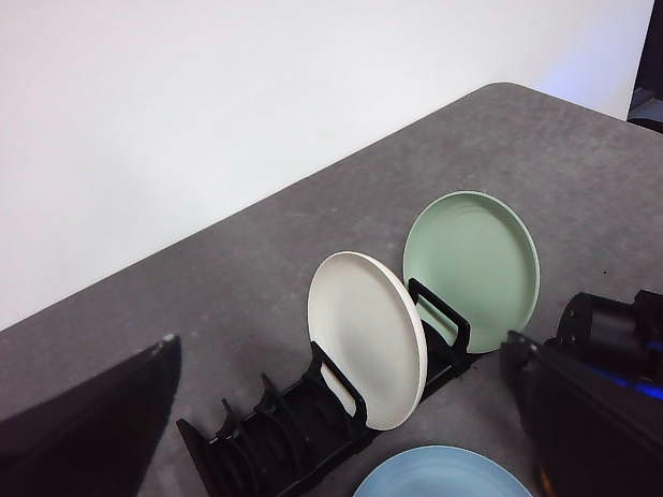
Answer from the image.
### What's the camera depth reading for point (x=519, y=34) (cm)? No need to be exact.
114 centimeters

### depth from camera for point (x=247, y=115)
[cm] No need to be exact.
85 centimeters

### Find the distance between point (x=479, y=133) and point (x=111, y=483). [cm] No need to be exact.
103 centimeters

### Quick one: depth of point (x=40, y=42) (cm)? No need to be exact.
64 centimeters

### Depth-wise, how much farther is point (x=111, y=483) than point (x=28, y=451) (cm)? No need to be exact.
2 centimeters

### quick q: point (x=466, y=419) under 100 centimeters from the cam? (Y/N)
Y

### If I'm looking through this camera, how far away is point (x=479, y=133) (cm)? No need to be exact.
102 centimeters

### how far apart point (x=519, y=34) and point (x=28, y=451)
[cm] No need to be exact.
129 centimeters

